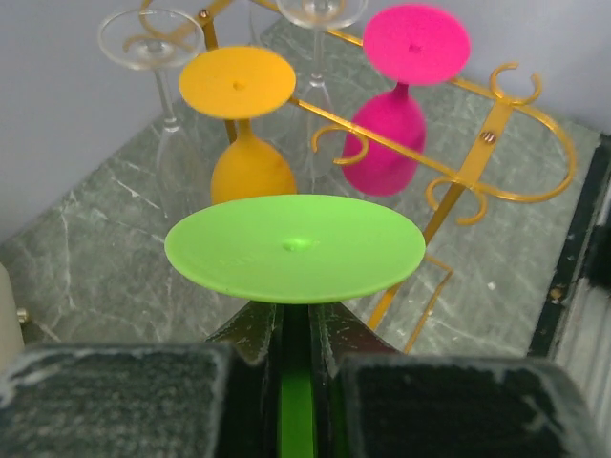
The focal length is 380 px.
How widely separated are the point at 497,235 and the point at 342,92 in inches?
15.43

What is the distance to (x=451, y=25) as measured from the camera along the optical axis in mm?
266

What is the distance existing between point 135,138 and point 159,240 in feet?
0.715

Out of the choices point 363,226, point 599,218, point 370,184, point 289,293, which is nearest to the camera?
point 289,293

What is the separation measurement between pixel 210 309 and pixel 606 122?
0.821 meters

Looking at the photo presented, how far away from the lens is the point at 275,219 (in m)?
0.128

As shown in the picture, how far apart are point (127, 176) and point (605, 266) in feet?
2.488

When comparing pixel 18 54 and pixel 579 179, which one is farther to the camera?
pixel 579 179

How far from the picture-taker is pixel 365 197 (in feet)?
2.006

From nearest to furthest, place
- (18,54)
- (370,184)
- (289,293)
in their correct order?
(289,293) < (370,184) < (18,54)

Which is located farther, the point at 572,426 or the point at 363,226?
the point at 363,226

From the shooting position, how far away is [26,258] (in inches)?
21.11

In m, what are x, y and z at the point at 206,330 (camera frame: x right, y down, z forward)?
(-0.130, 0.132, 0.496)

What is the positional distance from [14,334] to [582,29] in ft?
3.113

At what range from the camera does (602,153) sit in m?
0.682

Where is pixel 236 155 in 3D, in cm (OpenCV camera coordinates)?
(-5.3, -5.9, 29.0)

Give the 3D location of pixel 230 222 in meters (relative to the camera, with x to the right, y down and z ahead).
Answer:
(-0.024, -0.003, 0.123)

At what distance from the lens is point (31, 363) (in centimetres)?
3.3

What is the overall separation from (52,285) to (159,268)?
148 mm

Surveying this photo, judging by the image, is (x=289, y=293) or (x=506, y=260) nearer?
(x=289, y=293)

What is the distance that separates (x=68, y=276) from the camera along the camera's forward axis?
0.525 m

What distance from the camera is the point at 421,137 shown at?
0.344 meters

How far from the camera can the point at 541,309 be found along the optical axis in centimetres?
53.0
